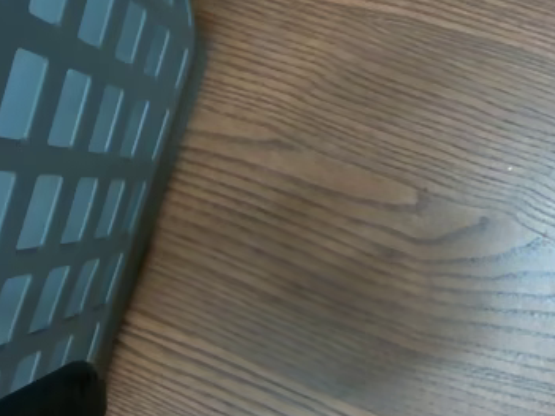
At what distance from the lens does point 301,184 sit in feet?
0.948

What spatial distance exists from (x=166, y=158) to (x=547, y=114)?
0.205m

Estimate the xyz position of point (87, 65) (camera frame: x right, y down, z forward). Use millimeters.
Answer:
(-64, -49, 191)

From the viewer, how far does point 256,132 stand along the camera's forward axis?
0.297m

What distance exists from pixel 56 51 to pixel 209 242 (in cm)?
15.0

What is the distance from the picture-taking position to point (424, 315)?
268mm

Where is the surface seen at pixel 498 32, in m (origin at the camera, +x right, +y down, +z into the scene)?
(0.118, -0.095, 0.260)

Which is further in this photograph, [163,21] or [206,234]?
[206,234]

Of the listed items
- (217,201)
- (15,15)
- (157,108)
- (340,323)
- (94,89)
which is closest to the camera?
(15,15)

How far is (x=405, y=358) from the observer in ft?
0.887

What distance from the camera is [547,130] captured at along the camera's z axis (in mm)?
251

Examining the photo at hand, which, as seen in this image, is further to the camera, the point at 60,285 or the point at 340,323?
the point at 340,323

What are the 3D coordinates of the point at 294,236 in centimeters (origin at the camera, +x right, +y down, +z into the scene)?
(1.1, 1.6, 28.9)

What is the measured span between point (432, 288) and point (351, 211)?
61 millimetres

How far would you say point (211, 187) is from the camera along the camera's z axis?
0.997ft

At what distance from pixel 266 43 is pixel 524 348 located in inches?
8.65

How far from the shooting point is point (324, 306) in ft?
0.931

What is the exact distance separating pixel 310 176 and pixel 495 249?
108 millimetres

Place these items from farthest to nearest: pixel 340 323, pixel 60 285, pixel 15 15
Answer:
1. pixel 340 323
2. pixel 60 285
3. pixel 15 15

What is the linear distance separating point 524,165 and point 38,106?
21.8cm

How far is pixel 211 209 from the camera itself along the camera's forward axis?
303 millimetres

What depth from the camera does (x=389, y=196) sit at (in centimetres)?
27.5
